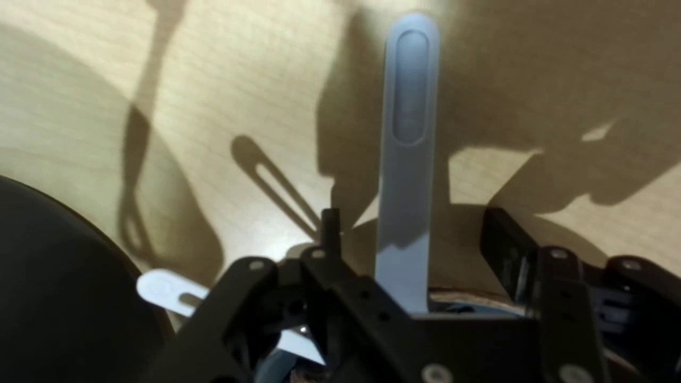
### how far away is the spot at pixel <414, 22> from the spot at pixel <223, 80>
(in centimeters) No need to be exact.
roughly 8 cm

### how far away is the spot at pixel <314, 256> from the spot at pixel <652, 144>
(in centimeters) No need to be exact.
roughly 14 cm

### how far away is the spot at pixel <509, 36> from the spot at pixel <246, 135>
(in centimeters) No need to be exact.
roughly 11 cm

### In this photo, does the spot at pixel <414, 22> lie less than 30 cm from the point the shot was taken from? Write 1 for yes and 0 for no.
1

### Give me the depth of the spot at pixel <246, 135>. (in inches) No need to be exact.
roughly 7 in

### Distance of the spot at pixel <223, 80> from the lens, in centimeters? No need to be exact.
roughly 16 cm

